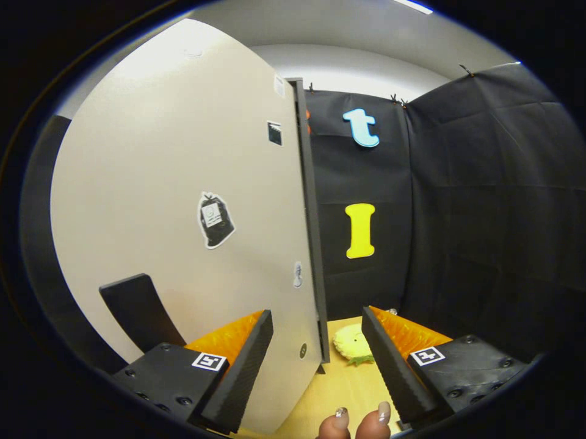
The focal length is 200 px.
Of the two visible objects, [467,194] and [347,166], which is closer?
[467,194]

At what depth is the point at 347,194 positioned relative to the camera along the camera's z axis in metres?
0.940

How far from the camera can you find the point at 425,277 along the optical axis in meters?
0.864

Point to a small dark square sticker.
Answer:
(274, 133)

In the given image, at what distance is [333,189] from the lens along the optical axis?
93.7cm

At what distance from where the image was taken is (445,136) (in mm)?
666

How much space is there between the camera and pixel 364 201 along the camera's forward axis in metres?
0.945

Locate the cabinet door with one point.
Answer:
[176,201]

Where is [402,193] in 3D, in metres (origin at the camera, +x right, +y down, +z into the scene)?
(0.577, -0.166, 0.944)

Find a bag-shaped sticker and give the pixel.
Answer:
(216, 220)

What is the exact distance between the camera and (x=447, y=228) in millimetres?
734

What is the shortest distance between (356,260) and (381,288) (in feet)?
0.880

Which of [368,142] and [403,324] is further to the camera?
[368,142]

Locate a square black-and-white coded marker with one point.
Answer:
(209, 361)

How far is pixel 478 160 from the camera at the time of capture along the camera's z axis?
0.511 meters

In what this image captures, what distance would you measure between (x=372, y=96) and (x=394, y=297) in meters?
1.412

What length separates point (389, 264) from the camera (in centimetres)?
97.5

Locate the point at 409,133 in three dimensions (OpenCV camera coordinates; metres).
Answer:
(0.652, -0.586, 0.917)

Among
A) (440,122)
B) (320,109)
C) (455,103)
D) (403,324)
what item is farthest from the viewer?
(320,109)

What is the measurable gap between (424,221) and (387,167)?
1.262 ft

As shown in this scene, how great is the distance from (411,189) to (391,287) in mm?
652
